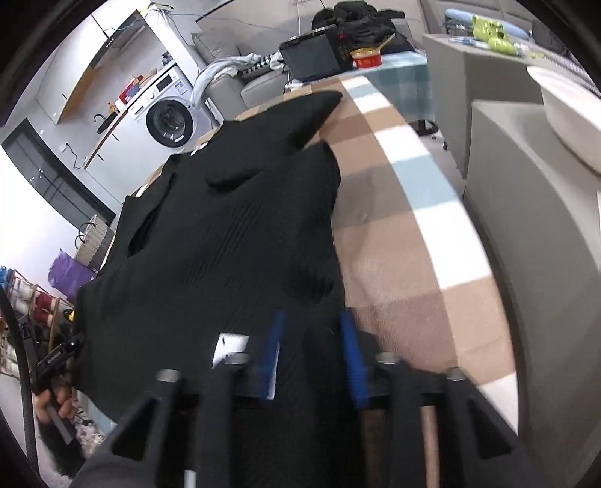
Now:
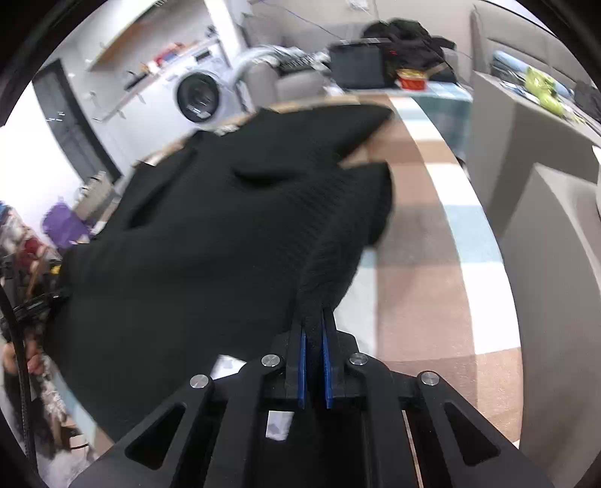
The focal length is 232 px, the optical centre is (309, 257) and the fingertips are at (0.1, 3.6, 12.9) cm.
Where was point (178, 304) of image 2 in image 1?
[183, 305]
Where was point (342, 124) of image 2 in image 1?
[295, 116]
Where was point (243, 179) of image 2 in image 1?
[217, 187]
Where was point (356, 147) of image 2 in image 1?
[314, 134]
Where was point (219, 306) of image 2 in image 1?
[215, 296]
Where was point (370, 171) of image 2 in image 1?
[313, 152]
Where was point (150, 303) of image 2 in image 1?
[161, 311]
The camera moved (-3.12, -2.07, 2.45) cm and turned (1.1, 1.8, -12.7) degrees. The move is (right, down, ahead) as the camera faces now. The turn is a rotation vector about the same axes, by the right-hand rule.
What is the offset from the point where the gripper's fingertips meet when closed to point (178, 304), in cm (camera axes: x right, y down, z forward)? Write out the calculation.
In image 1: (183, 305)
Lens distortion: too large to triangulate
Depth by eye ≈ 17.3 cm
Right of the camera ≈ -11.2 cm
Down from the camera ≈ 4.1 cm
Offset = (right, down, depth) - fingertips = (-11.2, 4.1, 17.3) - (0.1, 3.6, 12.9) = (-11.3, 0.5, 4.4) cm
Is that point where the fingertips would close? no
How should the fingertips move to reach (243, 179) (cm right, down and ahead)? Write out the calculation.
In image 1: (217, 187)
Lens distortion: too large to triangulate
Depth by eye ≈ 25.1 cm
Right of the camera ≈ -7.6 cm
Down from the camera ≈ -9.0 cm
Offset = (right, down, depth) - fingertips = (-7.6, -9.0, 25.1) - (0.1, 3.6, 12.9) = (-7.7, -12.6, 12.2) cm
Is that point where the fingertips would close? no
